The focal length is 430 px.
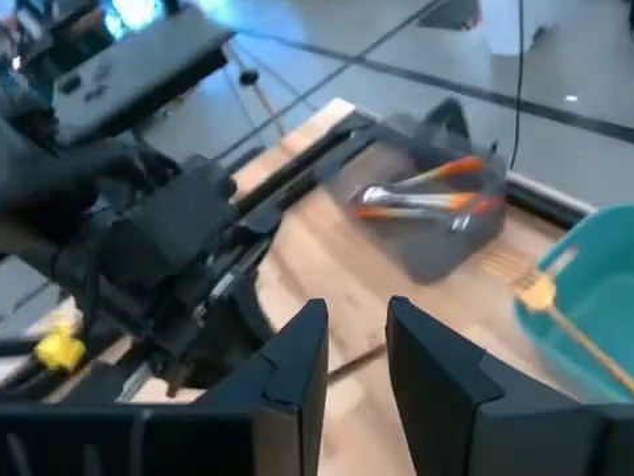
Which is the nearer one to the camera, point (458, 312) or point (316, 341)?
point (316, 341)

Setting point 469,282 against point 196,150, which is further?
point 196,150

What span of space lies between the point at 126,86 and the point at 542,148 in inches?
58.62

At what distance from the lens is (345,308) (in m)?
0.474

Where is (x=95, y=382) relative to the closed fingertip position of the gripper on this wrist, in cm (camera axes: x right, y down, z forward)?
(-11.1, 4.6, 8.2)

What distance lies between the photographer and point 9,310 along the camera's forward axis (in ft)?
8.258

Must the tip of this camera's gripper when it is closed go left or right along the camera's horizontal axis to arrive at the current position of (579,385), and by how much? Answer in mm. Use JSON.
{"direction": "right", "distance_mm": 176}

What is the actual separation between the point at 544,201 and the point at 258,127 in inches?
97.31

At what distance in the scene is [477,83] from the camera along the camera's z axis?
2118 mm

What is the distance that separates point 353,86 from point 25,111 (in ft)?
8.520

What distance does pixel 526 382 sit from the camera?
64mm

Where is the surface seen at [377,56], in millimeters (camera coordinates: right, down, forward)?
(391, -1179, 2770)

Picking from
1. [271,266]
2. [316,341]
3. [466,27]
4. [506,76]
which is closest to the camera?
[316,341]

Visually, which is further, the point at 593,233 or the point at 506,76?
the point at 506,76

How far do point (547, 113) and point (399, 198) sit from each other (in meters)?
1.604

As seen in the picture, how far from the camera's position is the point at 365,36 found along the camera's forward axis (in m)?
3.069

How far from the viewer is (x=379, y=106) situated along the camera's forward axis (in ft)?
7.755

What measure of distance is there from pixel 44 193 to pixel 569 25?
2586 mm

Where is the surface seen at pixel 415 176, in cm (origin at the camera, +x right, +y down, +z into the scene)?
(12.9, -8.1, 56.1)

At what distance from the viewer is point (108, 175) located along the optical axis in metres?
0.224

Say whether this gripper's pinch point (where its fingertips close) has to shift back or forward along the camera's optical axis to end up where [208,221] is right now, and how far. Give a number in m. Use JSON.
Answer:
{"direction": "forward", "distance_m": 0.102}

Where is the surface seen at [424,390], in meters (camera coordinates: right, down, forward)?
(0.021, 0.029, 0.081)

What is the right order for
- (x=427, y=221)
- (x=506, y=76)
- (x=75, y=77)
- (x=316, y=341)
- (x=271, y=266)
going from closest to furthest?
1. (x=316, y=341)
2. (x=427, y=221)
3. (x=271, y=266)
4. (x=75, y=77)
5. (x=506, y=76)

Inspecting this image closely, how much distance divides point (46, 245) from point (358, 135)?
0.458m

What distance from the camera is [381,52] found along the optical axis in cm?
278.6

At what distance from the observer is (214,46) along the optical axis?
2.925ft

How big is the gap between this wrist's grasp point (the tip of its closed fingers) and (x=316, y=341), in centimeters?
3.2
